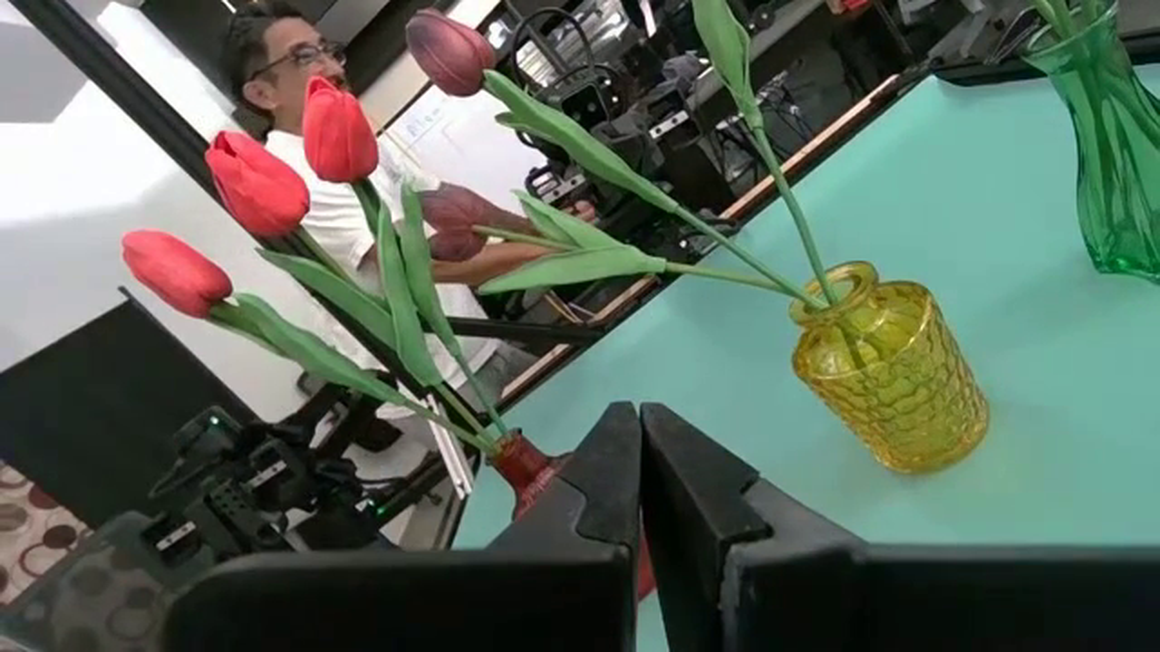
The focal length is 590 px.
The side of the image the yellow vase @ (879,363) must move toward to reach the green vase @ (1113,107) is the right.
The answer for where the green vase @ (1113,107) is vertically in the image relative to the red vase @ (526,468) is up.
Left/right direction to push the green vase @ (1113,107) to the red vase @ (526,468): left.
Moving the broad leaf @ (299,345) over to the red vase @ (526,468) requires a horizontal shift in the frame to the right.
Looking at the image, the green vase @ (1113,107) is positioned relative to the yellow vase @ (879,363) in this vertical direction: up.
